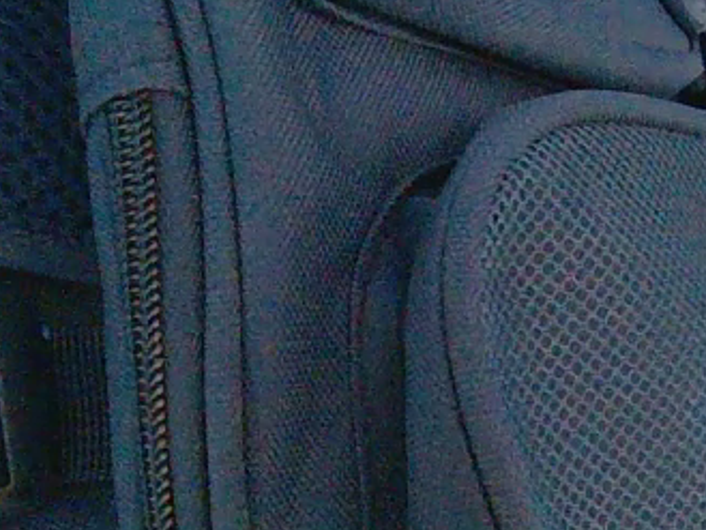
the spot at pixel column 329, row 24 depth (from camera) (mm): 138
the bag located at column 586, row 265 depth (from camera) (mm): 134
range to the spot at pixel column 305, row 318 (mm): 121
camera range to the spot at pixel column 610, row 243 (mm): 139
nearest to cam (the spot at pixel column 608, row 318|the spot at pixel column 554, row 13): spot at pixel column 608, row 318
